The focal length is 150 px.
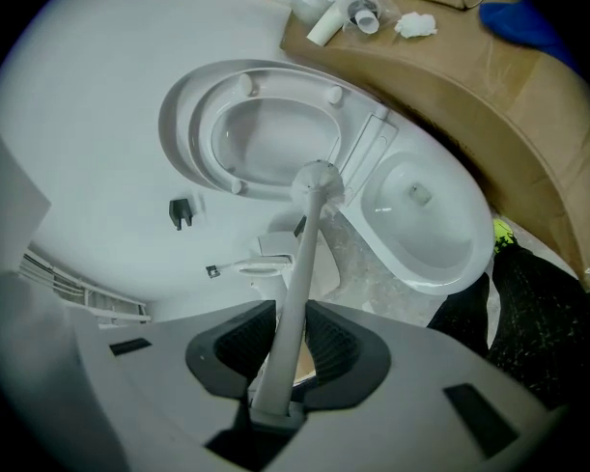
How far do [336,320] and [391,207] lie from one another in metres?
0.613

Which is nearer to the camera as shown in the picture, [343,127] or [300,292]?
[300,292]

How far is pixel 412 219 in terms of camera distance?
1.658 feet

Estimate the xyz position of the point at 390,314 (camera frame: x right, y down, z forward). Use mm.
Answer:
(691, 570, 881)

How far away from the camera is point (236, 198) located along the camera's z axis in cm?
89.9

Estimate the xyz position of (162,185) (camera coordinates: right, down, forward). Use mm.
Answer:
(-679, -254, 569)

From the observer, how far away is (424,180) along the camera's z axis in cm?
44.1

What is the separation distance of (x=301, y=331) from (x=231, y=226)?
1.187 meters

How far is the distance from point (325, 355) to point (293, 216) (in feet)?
4.462

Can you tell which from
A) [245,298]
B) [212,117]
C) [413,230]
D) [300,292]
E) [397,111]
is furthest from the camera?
[245,298]

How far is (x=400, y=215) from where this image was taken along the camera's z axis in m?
0.522

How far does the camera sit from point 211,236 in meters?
1.161

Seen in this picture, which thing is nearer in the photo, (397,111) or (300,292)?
(300,292)

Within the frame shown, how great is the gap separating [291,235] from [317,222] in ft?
3.623

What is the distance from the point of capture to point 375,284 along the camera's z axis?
3.228ft

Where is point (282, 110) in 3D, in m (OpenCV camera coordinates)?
(-0.031, -0.320, 0.300)

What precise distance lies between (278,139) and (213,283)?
269.9cm

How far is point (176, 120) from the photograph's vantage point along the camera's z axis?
236mm

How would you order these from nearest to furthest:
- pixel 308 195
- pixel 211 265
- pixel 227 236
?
pixel 308 195 < pixel 227 236 < pixel 211 265

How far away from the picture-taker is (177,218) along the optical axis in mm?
696

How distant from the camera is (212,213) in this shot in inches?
36.55

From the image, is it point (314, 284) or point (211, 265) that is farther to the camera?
point (211, 265)

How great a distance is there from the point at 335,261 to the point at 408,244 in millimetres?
891
